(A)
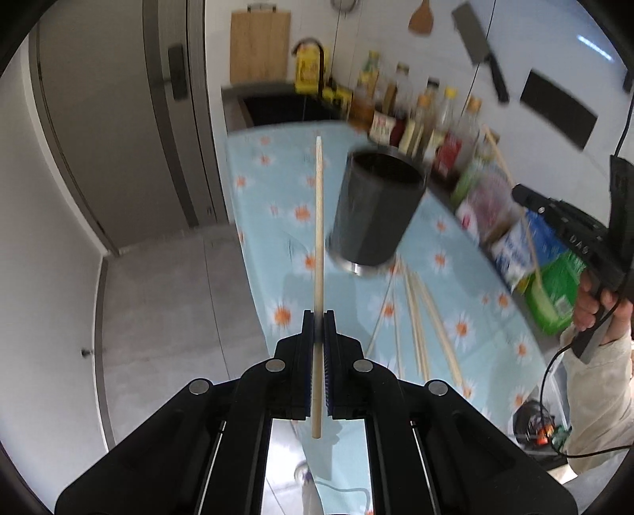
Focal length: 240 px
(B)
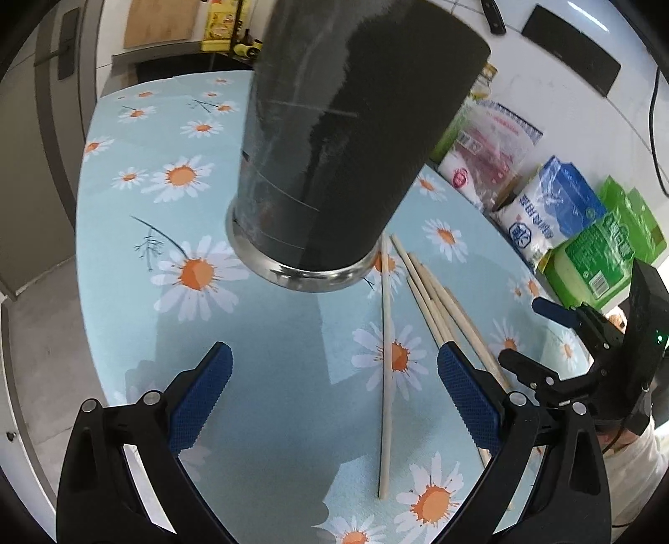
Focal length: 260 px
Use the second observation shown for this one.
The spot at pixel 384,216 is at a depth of 5.7 in.
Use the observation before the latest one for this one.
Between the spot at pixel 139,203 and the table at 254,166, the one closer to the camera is the table at 254,166.
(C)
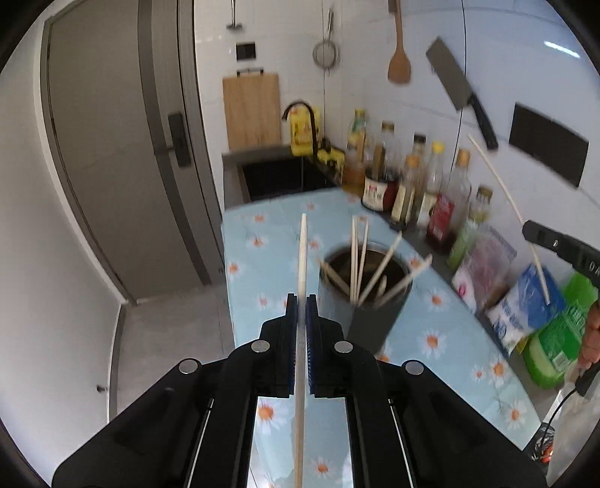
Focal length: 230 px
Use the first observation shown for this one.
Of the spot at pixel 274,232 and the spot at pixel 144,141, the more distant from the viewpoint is the spot at pixel 144,141.
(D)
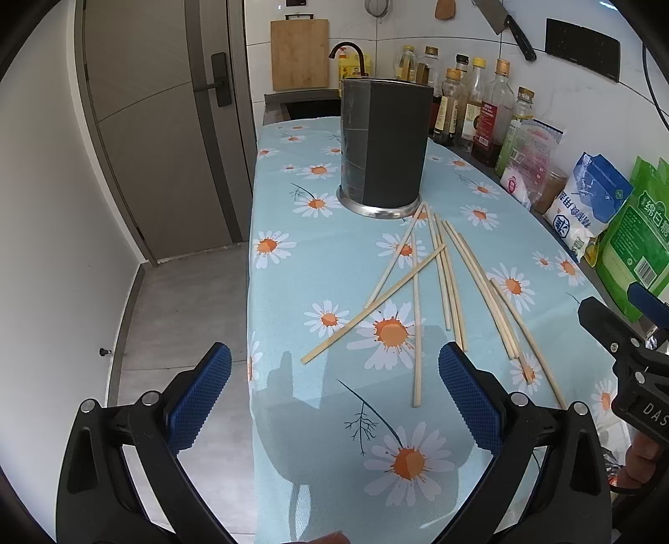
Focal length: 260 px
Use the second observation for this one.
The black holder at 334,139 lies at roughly 3.6 in from the camera.
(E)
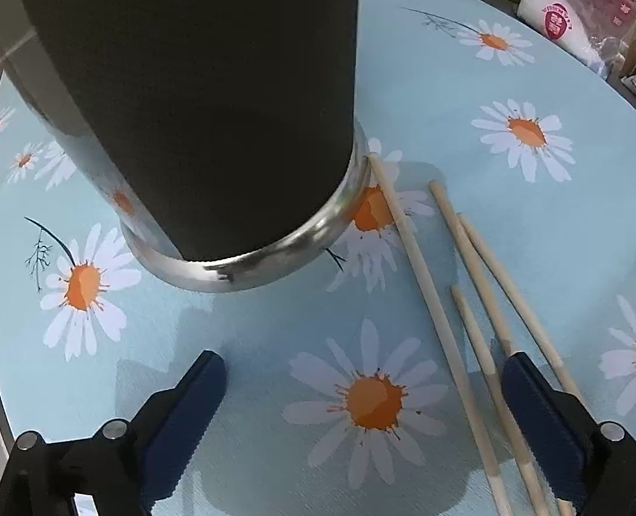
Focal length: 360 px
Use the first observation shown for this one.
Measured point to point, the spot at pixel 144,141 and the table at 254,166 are 34.6 in apart.
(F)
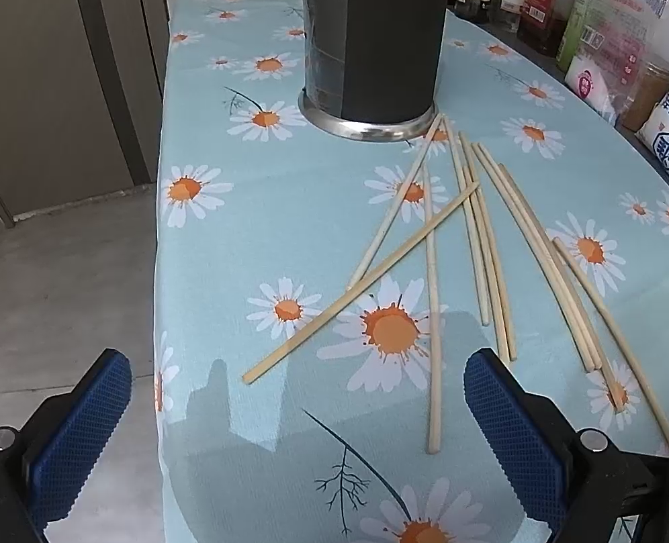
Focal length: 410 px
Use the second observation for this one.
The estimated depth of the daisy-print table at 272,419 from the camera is 4.3 in.
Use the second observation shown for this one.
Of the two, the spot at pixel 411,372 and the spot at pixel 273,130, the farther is the spot at pixel 411,372.
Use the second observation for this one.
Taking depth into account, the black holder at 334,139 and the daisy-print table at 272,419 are 5.1 in apart.
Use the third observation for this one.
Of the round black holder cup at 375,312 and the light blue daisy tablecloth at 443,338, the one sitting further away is the light blue daisy tablecloth.
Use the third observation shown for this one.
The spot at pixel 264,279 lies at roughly 18.2 in from the camera.
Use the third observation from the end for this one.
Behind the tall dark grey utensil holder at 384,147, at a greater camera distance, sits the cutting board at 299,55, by 22.8 in.
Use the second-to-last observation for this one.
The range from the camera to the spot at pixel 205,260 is 5.0 in.
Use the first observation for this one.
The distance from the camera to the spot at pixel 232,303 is 48.8 in.
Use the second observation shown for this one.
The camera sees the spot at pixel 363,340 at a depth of 6.1 in.
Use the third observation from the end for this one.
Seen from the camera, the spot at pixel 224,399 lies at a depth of 36.9 in.
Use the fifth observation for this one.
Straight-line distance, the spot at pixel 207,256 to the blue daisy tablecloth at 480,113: 6.0 in.
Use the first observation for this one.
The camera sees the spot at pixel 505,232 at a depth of 16.0 in.
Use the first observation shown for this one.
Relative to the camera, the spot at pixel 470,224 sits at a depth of 17.5 in.
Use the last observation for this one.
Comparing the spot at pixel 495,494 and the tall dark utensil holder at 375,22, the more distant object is the tall dark utensil holder at 375,22.
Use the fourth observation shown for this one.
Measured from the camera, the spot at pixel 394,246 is 10.8 in away.
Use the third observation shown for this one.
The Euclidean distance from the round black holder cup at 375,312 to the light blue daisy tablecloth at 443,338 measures 9.3 in.
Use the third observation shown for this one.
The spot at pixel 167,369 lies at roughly 41.8 in from the camera.
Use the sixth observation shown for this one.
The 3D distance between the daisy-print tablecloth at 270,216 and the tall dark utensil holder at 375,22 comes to 5.7 in.
